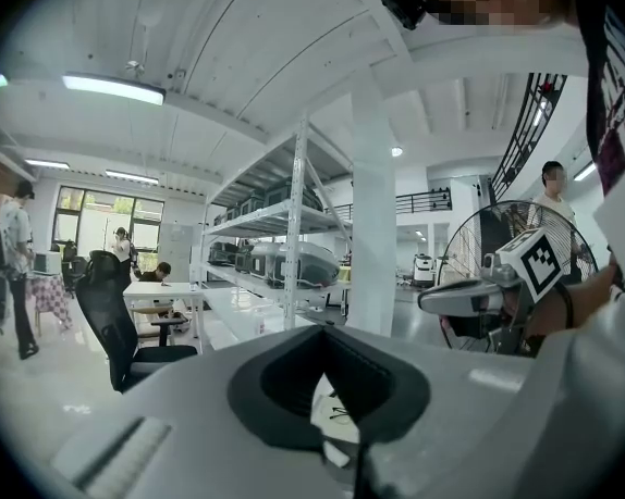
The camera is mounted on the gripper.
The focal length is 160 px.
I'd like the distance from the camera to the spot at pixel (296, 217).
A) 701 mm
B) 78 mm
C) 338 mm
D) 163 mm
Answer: A
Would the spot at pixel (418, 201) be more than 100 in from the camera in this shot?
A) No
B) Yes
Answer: B
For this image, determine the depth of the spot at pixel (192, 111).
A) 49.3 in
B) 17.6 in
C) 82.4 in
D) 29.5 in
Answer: A
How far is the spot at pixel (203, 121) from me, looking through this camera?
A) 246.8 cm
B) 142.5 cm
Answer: B
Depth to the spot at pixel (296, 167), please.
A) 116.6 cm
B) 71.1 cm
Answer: B
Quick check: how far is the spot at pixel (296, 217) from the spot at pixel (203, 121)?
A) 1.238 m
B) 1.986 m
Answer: B
